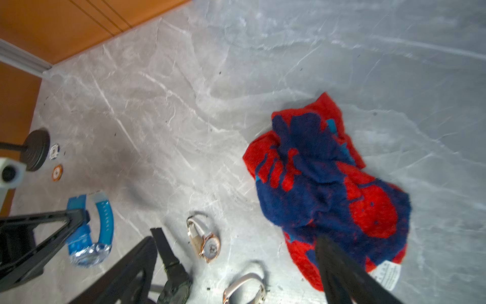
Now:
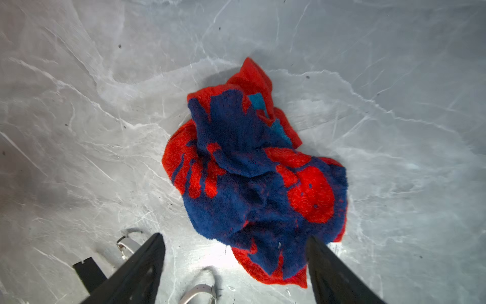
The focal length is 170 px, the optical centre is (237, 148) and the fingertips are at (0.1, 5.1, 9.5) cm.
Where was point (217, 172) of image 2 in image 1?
[294, 171]
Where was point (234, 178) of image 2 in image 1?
[308, 179]
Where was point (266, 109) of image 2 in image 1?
[338, 132]
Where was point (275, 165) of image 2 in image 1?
[343, 176]
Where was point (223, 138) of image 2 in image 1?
[300, 147]
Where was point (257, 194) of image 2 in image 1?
[324, 198]
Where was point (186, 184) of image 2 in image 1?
[268, 175]
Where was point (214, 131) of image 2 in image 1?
[294, 141]
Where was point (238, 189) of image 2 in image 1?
[310, 188]
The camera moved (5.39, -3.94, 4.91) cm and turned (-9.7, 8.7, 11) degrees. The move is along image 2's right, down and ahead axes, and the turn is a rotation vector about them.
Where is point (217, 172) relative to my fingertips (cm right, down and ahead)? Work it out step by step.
In image 1: (294, 171)
Lens distortion: small
With the camera's turn undone = (294, 171) rotated by (9.7, -8.7, -11) degrees = (267, 133)
Parallax in x = 267 - 217 = 50 px
Pixels from centre = 267 - 237 = 30 px
Depth = (focal length * move right - pixels from centre * move ahead) / parallax = (170 * 5.39 - 30 * 4.91) / 50 = (916.3 - 147.3) / 50 = 769 / 50 = 15.4 cm
Right of the camera: about -1.8 cm
Down from the camera: about 2.0 cm
Offset = (right, down, depth) - fingertips = (-1.8, 2.0, 15.4) - (0.1, 5.1, 9.5) = (-1.9, -3.1, 5.9) cm
Is that point where the fingertips would close? no
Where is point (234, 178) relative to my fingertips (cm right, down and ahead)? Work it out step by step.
In image 1: (308, 179)
Lens distortion: small
With the camera's turn undone = (308, 179) rotated by (9.7, -8.7, -11) degrees = (280, 138)
Parallax in x = 280 - 234 = 46 px
Pixels from centre = 280 - 237 = 43 px
Depth = (focal length * move right - pixels from centre * move ahead) / parallax = (170 * 5.39 - 43 * 4.91) / 46 = (916.3 - 211.13) / 46 = 705.17 / 46 = 15.3 cm
Right of the camera: about -0.3 cm
Down from the camera: about 2.5 cm
Offset = (right, down, depth) - fingertips = (-0.3, 2.5, 15.3) - (0.1, 5.1, 9.5) = (-0.4, -2.6, 5.8) cm
Is that point where the fingertips would close? no
